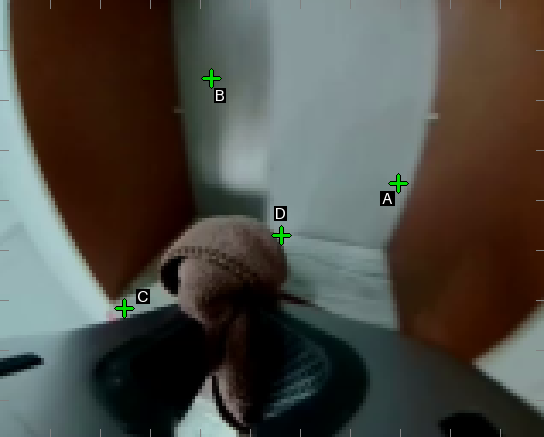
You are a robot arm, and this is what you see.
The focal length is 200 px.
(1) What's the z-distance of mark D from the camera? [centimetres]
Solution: Estimated at 20.7 centimeters.
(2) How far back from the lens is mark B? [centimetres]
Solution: Its depth is about 14.3 centimeters.
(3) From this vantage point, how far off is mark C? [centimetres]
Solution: It's 12.2 centimeters away.
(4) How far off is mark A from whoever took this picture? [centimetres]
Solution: About 15.6 centimeters.
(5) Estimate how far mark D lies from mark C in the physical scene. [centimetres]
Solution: 15.3 centimeters or so.
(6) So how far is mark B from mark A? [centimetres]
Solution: Approximately 17.6 centimeters.
